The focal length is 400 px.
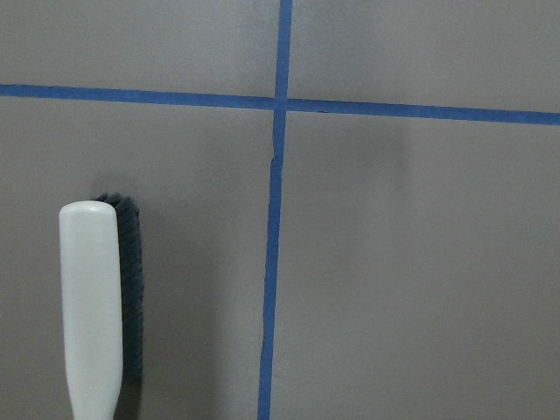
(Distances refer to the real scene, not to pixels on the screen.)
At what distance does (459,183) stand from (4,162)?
36.5cm

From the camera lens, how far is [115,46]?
31.8 cm

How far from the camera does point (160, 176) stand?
323 mm

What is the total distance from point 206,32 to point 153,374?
10.91 inches

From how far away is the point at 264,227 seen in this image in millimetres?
326

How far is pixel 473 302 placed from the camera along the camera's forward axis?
330 millimetres

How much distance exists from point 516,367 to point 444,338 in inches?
2.58

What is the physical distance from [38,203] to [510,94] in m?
0.389

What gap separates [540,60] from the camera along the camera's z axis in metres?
0.324

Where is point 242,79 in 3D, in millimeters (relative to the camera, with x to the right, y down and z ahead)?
(-30, -103, 320)

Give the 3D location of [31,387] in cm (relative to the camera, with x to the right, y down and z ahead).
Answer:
(-20.3, 14.5, 32.7)

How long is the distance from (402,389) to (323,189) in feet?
0.578

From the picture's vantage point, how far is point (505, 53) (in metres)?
0.323

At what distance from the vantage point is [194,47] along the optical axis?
1.046 ft

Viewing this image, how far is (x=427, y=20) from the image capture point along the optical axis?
32.1 cm

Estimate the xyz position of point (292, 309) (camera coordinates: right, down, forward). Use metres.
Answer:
(0.009, 0.082, 0.328)

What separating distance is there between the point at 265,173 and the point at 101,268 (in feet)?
0.456

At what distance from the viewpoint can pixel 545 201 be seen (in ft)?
1.079
